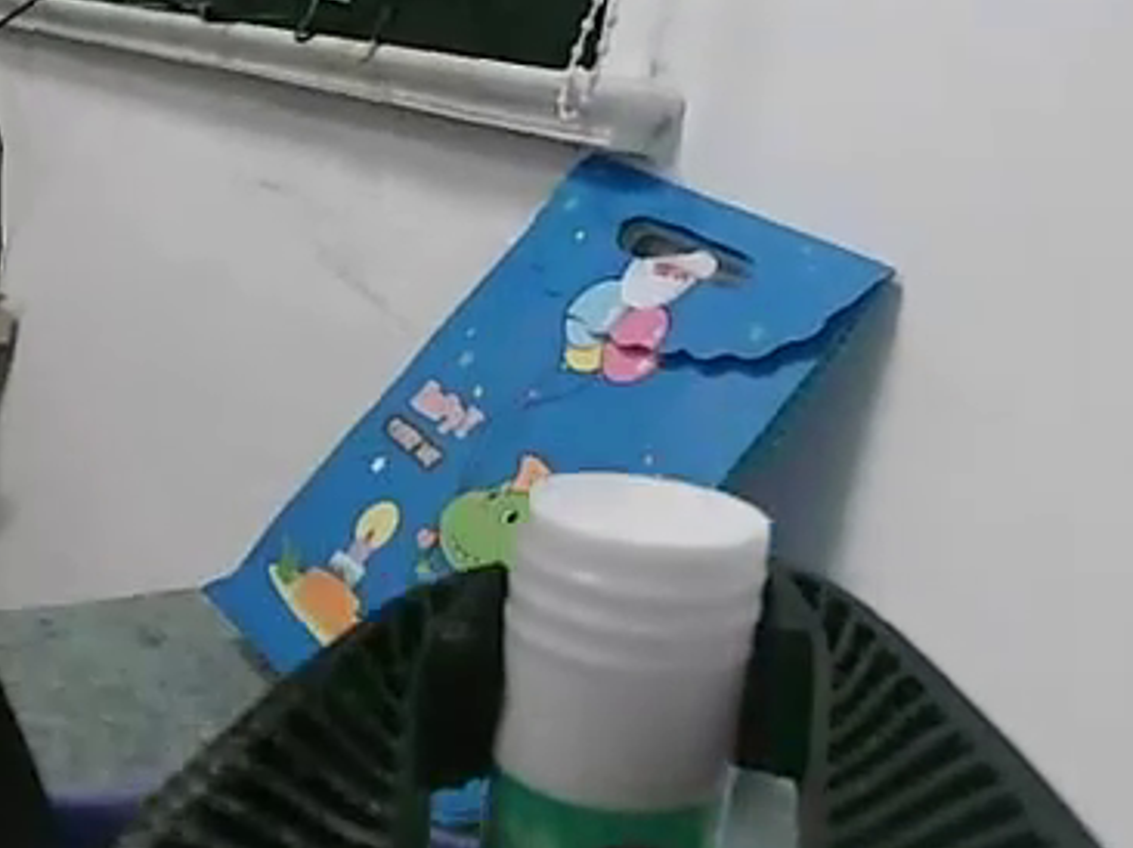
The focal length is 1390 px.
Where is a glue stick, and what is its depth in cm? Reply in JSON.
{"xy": [633, 595], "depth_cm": 11.1}
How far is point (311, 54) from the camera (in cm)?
79.0
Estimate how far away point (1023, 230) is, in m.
0.489
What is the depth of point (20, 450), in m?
1.140
